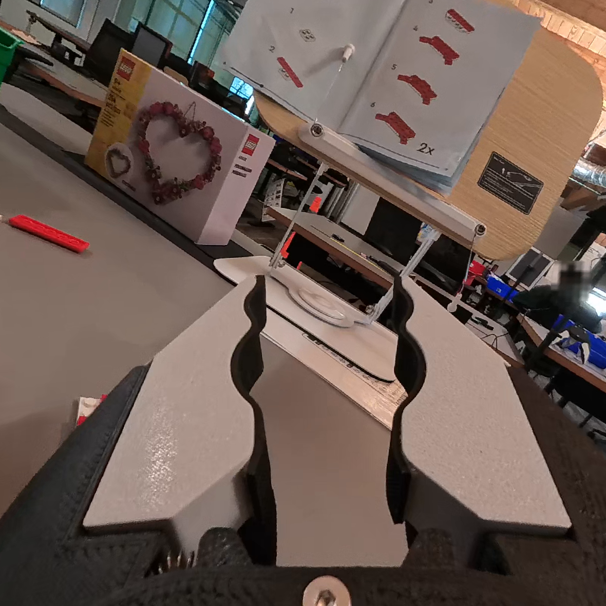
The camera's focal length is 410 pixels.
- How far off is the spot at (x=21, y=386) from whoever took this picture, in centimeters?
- About 19.0 centimeters
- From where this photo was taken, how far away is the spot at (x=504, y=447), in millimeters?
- About 71 millimeters
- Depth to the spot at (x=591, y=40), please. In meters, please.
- About 4.257 meters
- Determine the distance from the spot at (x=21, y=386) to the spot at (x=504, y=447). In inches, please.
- About 7.8 inches
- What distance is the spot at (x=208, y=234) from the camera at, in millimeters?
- About 484 millimeters
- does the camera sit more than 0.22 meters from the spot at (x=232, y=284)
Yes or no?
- Yes
